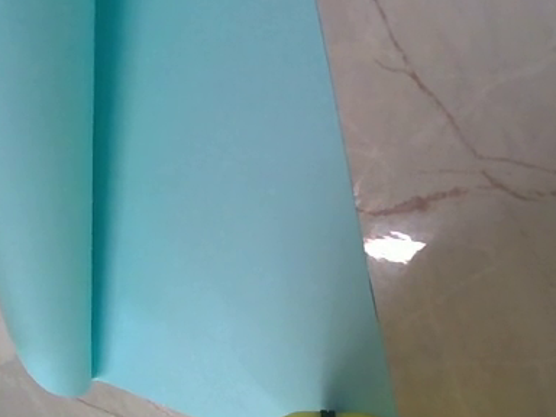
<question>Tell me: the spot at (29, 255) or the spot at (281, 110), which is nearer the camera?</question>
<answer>Closer: the spot at (281, 110)</answer>
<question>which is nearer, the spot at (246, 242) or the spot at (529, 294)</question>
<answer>It's the spot at (529, 294).</answer>
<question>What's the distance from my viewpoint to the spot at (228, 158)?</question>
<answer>I'd say 8.5 centimetres.</answer>
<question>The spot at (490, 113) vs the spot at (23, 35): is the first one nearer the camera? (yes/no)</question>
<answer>yes</answer>
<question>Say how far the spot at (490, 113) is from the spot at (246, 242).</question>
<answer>Around 4.4 centimetres.</answer>
